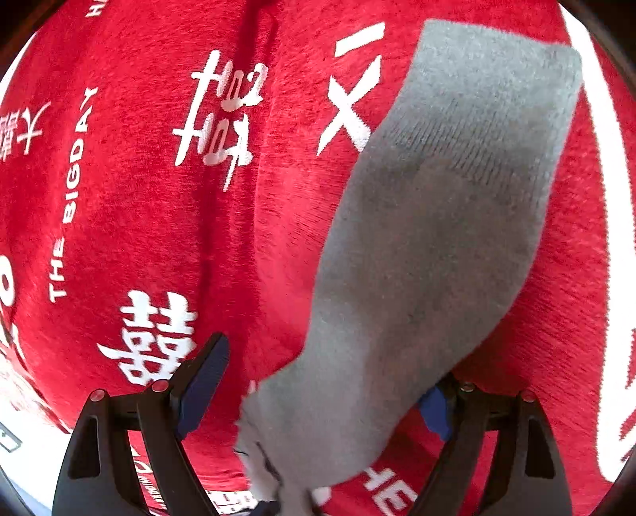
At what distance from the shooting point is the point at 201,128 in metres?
0.222

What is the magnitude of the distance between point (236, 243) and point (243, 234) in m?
0.017

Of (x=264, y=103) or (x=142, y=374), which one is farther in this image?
(x=142, y=374)

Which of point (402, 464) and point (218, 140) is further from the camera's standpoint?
point (218, 140)

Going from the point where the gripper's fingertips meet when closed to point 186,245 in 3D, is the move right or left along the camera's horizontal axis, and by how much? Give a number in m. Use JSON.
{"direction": "left", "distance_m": 0.159}

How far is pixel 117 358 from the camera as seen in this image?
0.284 meters

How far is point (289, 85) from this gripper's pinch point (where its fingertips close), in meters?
0.217

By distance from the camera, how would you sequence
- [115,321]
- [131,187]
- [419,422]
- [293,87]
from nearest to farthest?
[419,422], [293,87], [131,187], [115,321]

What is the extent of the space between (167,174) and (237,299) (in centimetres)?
20.0

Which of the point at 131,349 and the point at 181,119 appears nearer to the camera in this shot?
the point at 181,119

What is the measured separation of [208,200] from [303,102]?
167mm

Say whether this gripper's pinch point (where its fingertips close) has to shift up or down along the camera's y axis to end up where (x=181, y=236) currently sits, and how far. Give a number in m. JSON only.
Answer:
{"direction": "up", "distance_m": 0.078}

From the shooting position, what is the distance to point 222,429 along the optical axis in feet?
1.450

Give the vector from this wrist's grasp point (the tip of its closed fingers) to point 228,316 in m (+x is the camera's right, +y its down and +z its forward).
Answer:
(-0.129, 0.035, 0.223)

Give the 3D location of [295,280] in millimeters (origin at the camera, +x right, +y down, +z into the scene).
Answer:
(-17, 10, 232)

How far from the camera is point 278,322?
293 millimetres

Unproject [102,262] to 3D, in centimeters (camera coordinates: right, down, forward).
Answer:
(-27.9, -1.0, 23.6)

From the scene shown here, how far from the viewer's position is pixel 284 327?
0.280 metres

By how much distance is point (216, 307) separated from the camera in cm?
33.5

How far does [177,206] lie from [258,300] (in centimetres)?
17.0

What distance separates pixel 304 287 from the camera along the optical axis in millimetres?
223

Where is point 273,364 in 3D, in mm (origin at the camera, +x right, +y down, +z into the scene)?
(-52, 126, 306)

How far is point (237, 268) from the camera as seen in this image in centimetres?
32.7

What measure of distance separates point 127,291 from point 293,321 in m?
0.233

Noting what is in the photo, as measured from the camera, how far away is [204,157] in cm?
24.3

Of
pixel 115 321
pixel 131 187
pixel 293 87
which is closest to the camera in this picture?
pixel 293 87

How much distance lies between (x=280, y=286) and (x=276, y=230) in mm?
63
